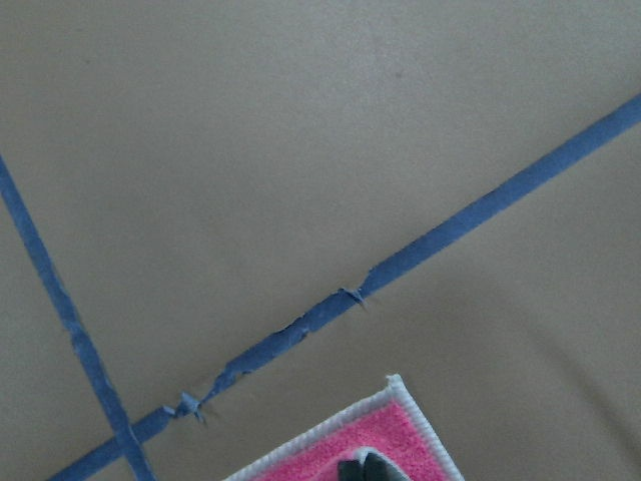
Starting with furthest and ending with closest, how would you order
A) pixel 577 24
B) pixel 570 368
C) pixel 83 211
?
pixel 83 211 → pixel 577 24 → pixel 570 368

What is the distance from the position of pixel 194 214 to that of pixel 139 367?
79mm

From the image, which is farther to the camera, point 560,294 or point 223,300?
point 223,300

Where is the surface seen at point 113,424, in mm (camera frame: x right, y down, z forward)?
(-101, 90, 225)

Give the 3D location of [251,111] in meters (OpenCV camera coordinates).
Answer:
(-0.036, -0.065, 0.237)

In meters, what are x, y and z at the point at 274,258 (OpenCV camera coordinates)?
(-0.023, 0.009, 0.223)

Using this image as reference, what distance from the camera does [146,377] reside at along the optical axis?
0.226m

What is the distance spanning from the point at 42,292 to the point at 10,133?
95mm

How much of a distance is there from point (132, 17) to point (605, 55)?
0.244 meters

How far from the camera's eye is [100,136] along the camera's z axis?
0.252 m

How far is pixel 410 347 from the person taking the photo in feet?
0.675

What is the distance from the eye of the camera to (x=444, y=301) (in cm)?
20.6

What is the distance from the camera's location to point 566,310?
0.645ft

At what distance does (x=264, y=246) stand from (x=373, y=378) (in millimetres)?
80

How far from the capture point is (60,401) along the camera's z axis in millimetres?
232

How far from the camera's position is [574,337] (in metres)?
0.194

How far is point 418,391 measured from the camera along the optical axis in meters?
0.202

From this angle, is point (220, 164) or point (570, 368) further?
point (220, 164)

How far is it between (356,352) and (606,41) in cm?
18.2

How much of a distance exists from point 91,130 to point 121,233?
62 millimetres

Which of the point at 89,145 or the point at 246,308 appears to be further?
the point at 89,145

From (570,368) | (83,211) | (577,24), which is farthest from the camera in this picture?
(83,211)

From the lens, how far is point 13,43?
0.272 metres
